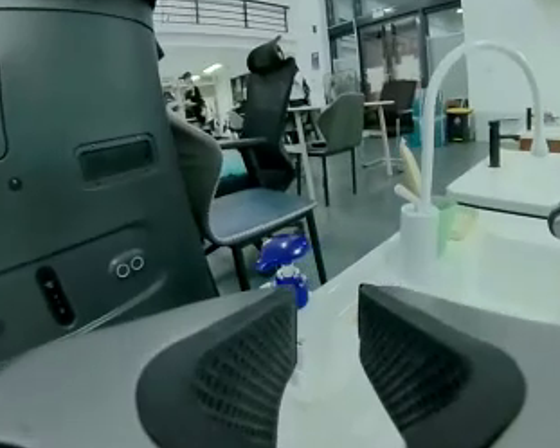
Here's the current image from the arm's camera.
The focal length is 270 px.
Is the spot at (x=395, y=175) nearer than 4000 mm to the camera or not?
Yes.
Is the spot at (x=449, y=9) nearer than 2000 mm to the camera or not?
No.
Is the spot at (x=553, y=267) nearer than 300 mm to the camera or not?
No.
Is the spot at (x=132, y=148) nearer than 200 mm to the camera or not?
No.
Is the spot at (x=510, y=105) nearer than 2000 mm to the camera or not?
No.
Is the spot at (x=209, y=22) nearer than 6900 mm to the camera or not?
Yes.
